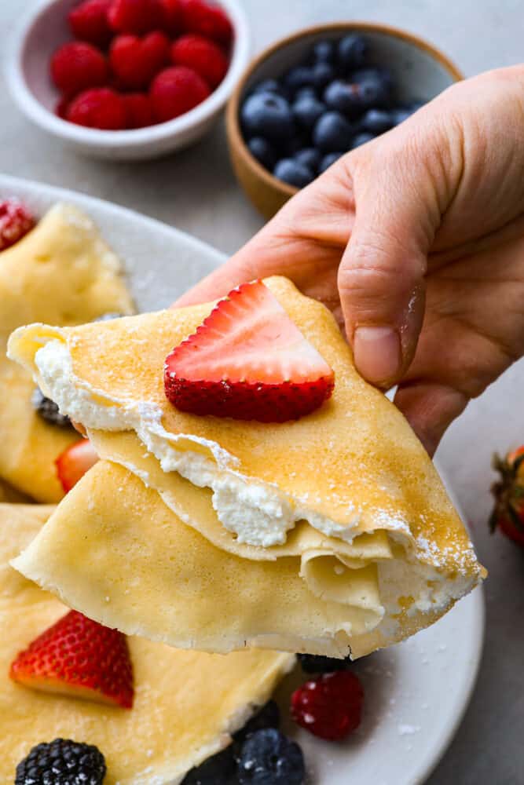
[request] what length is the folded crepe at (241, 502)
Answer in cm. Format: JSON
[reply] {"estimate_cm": 12.6}
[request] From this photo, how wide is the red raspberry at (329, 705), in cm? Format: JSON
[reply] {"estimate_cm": 1.9}
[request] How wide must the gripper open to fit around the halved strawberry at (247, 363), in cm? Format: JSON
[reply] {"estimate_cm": 4.1}
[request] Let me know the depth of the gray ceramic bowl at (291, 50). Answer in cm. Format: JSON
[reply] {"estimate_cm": 52.0}
